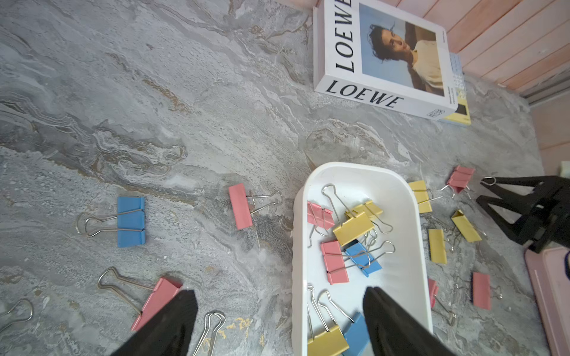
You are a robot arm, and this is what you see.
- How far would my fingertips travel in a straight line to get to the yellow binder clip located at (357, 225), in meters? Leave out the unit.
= 0.207
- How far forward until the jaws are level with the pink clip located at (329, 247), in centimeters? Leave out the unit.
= 14.2
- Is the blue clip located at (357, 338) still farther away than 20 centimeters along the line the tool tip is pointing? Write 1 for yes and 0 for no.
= 0
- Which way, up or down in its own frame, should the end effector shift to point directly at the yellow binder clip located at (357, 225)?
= down
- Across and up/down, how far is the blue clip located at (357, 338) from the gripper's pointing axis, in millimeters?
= 98 right, then 192 down
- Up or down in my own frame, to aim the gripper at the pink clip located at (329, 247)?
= down
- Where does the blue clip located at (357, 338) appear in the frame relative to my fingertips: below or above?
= below
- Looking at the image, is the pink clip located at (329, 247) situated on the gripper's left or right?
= right
